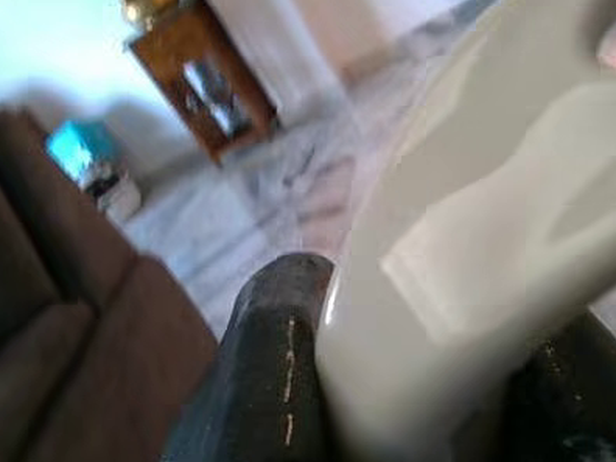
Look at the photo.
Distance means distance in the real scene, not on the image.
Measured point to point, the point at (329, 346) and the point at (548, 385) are 2.3 cm apart.
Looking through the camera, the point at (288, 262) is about 8.8 cm away.
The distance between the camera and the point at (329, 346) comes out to 6.3 cm.
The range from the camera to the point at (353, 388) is 6.0 cm.
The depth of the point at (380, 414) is 5.8 cm.
